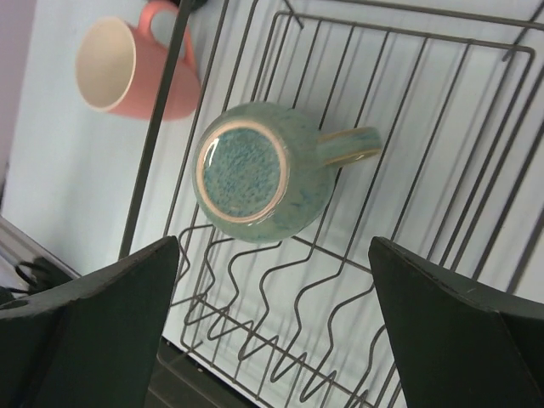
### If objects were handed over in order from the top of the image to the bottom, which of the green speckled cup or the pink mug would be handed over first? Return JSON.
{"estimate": "the pink mug"}

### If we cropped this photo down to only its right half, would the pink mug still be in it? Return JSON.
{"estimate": "no"}

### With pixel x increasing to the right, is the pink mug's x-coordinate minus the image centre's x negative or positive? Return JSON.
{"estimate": "negative"}

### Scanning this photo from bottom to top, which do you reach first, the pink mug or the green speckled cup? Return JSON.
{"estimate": "the green speckled cup"}

